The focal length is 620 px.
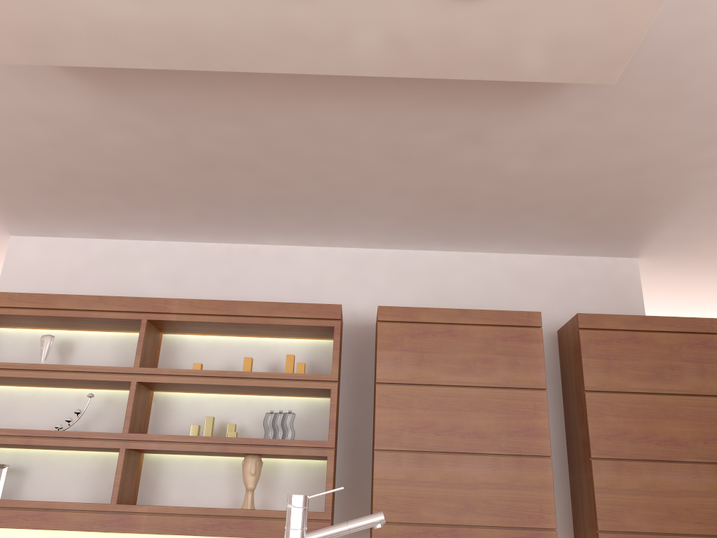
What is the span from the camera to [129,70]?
2.40 metres

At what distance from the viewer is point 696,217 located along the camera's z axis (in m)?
3.38

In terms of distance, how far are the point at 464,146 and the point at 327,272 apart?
1.40 meters

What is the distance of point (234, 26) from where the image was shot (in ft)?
6.45

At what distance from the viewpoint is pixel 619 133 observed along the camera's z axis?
105 inches

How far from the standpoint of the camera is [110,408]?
3.51 metres

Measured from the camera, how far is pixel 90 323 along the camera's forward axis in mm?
3507

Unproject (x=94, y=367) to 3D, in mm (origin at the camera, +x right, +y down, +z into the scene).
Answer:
(-1403, 522, 3295)

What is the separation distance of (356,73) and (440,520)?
214 cm

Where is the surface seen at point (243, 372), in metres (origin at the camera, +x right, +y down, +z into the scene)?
(-0.61, 0.55, 3.29)

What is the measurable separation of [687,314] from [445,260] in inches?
92.8

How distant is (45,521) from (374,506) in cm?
160

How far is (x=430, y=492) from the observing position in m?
3.08

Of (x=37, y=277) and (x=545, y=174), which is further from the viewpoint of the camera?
(x=37, y=277)

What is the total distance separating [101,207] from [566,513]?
3.10 metres

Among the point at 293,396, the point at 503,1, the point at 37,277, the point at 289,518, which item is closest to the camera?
the point at 289,518

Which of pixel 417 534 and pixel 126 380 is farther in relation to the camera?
pixel 126 380

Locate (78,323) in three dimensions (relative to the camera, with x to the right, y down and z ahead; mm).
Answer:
(-1584, 307, 3516)

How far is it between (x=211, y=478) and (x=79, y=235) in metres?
1.75

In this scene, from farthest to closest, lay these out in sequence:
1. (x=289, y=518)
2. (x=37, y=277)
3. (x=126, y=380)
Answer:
(x=37, y=277) > (x=126, y=380) > (x=289, y=518)

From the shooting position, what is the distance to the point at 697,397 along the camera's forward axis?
3.26 metres

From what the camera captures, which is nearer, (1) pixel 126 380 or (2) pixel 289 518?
(2) pixel 289 518

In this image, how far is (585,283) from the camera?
3878 mm
